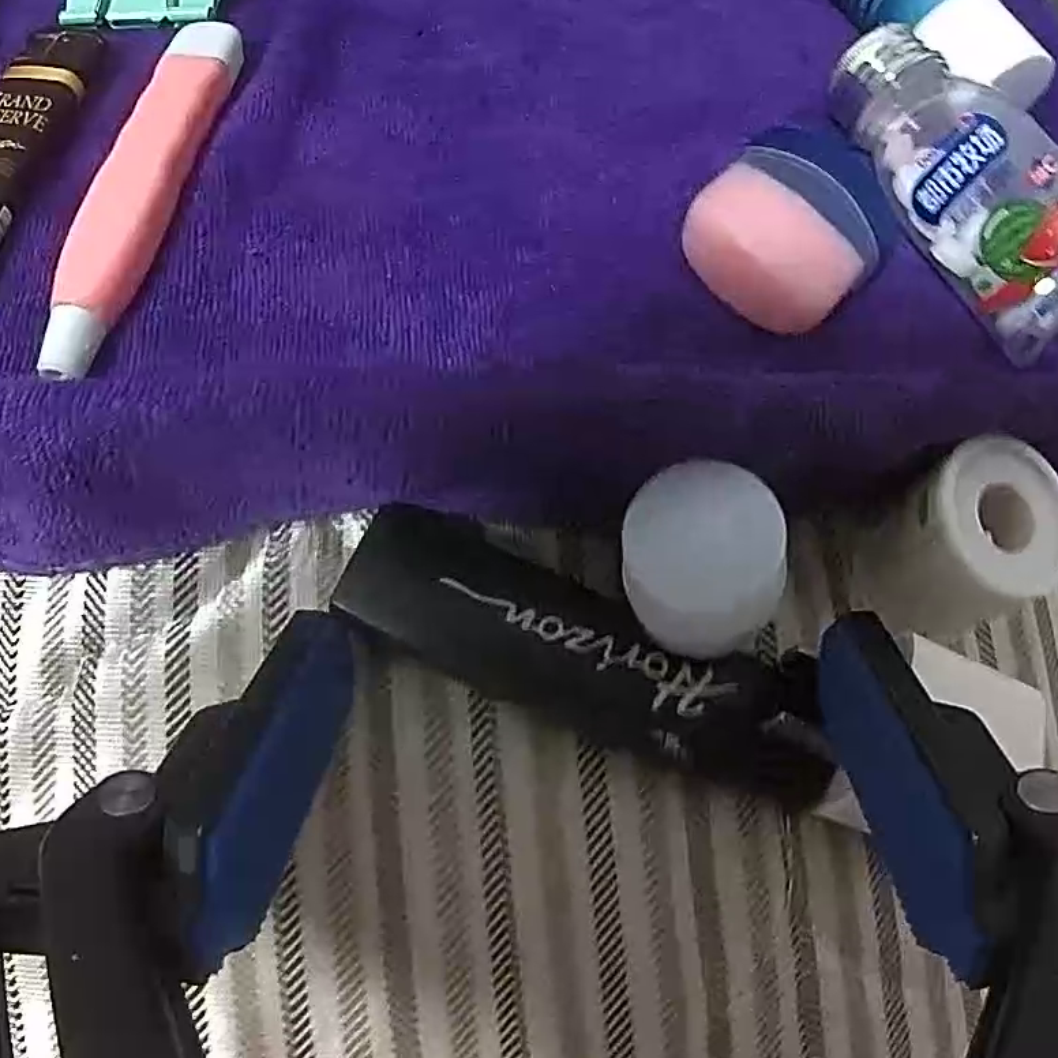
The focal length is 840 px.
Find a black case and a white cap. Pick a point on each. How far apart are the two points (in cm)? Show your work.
Black case: at (586, 663), depth ~ 11.6 cm
White cap: at (705, 563), depth ~ 10.8 cm
Gap across the image ~ 2.2 cm
Depth gap = 11.6 - 10.8 = 0.8 cm
Total distance = sqrt(gap across the image**2 + depth gap**2) = sqrt(2.2**2 + 0.8**2) = 2.3 cm
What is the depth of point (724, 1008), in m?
0.104
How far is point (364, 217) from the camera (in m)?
0.153
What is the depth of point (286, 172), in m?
0.154
